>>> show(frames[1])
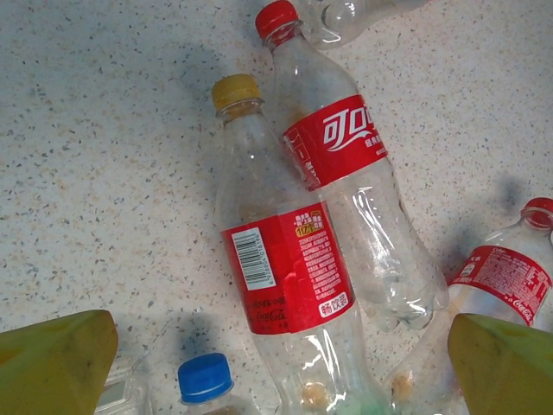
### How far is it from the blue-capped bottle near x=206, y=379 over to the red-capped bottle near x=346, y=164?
Around 15 cm.

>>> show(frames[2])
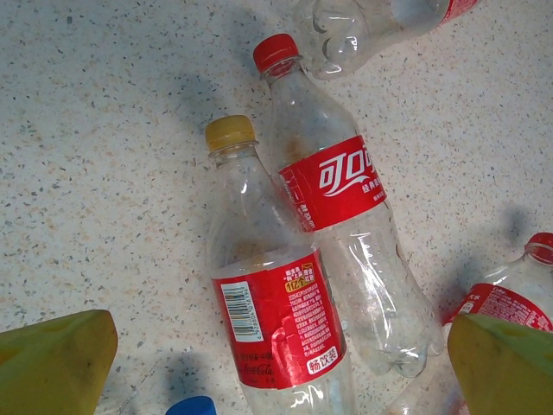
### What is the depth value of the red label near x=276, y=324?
Around 18 cm.

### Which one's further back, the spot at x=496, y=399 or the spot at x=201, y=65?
The spot at x=201, y=65.

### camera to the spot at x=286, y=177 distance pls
Around 22 cm.

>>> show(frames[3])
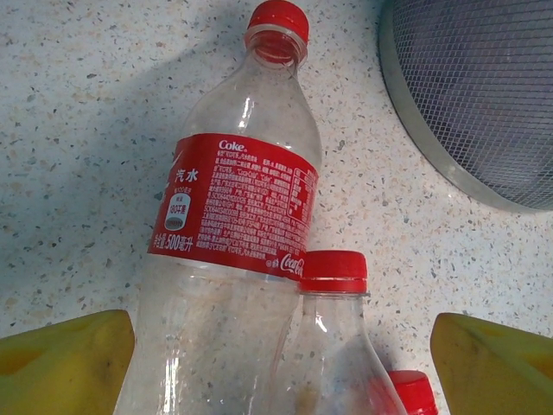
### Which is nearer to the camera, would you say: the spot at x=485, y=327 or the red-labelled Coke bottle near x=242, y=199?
The spot at x=485, y=327.

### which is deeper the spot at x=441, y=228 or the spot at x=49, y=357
The spot at x=441, y=228.

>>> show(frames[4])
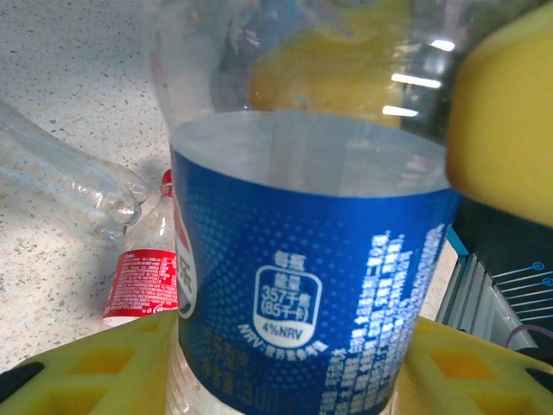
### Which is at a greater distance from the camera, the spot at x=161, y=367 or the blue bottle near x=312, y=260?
The spot at x=161, y=367.

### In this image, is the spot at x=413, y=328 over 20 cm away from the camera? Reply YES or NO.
NO.

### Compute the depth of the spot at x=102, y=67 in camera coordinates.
Around 33 cm.

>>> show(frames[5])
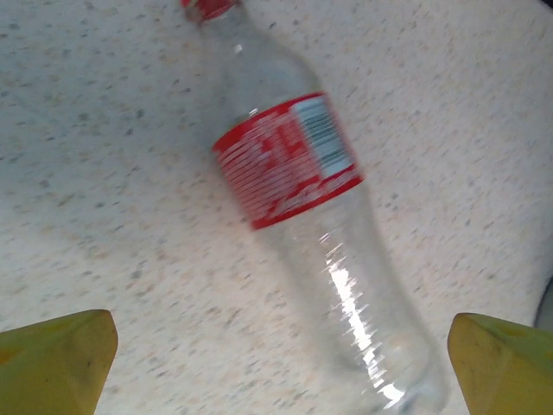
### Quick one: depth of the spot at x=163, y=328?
Around 17 cm.

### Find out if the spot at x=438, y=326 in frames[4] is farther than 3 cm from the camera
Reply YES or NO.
YES.

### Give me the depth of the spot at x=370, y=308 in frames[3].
Around 19 cm.

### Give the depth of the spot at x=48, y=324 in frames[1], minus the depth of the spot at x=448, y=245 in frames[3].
-13 cm.

